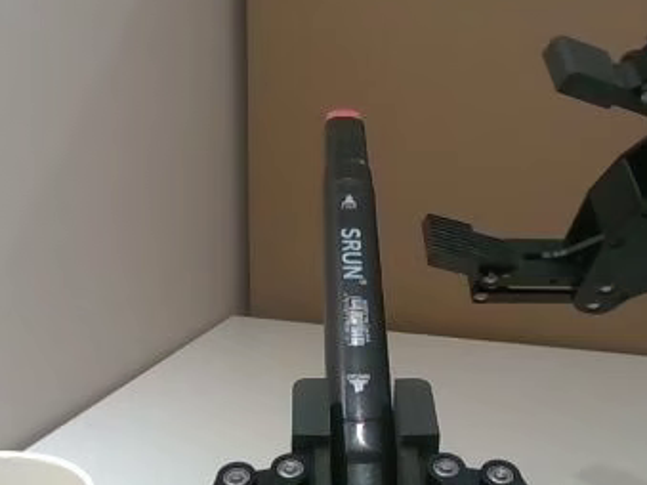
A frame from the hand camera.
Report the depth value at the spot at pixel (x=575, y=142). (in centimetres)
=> 71.6 cm.
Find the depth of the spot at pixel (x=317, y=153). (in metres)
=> 0.812 m.
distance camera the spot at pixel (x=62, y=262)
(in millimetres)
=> 568 mm.
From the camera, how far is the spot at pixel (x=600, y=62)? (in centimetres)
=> 21.0 cm.
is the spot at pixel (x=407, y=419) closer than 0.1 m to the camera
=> No.
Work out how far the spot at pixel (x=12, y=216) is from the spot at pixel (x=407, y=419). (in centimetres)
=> 41.9 cm.
